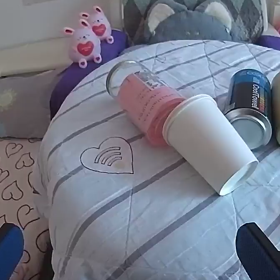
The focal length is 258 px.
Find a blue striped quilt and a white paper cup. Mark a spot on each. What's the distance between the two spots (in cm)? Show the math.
Blue striped quilt: at (175, 211), depth: about 24.7 cm
White paper cup: at (211, 141), depth: about 24.3 cm
Difference in the image plane: about 7.6 cm
Depth difference = 24.7 - 24.3 = 0.4 cm
Straight-line distance = sqrt(difference in the image plane^2 + depth difference^2) = sqrt(7.6^2 + 0.4^2) = 7.6 cm
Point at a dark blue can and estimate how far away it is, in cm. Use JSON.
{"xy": [251, 106], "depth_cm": 26.3}
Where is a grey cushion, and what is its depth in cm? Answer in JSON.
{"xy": [192, 27], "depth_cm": 93.9}
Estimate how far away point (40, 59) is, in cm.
123.3
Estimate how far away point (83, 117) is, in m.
0.38
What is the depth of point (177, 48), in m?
0.53
